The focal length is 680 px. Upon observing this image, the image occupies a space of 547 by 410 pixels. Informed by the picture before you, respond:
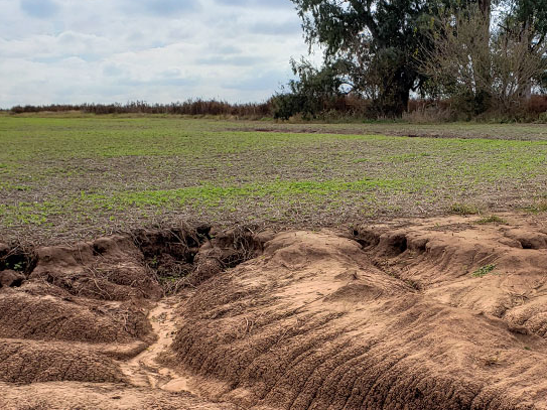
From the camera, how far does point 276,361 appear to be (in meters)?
3.96

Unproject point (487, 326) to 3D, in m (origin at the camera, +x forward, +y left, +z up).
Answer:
(3.83, -1.23, -0.70)

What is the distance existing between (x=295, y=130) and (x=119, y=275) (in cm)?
2083

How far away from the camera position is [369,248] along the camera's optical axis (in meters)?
5.80

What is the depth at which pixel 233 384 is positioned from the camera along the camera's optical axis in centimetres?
397

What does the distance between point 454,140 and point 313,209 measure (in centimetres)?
1044

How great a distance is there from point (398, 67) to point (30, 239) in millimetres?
28343

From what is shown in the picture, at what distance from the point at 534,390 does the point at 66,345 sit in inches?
110

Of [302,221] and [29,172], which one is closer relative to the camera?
[302,221]

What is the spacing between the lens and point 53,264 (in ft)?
18.3

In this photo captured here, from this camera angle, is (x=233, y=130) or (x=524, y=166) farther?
(x=233, y=130)

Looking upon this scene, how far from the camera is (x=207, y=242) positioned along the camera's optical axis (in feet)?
20.4

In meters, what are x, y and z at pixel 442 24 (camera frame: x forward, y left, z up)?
(28.35, -7.25, 7.73)

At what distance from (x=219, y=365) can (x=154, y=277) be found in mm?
1697

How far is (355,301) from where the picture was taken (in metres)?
4.42

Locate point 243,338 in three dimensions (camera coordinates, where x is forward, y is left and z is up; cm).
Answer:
(427, 19, -84)

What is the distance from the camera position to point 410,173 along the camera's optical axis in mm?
9807

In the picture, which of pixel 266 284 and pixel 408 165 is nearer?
pixel 266 284

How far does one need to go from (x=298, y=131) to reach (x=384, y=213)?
18.7 meters

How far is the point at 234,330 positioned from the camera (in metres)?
4.36

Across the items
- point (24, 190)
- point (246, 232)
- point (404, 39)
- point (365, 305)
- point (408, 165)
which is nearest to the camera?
point (365, 305)

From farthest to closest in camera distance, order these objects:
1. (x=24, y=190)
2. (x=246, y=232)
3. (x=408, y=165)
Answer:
(x=408, y=165)
(x=24, y=190)
(x=246, y=232)

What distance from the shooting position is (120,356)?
4.44 meters
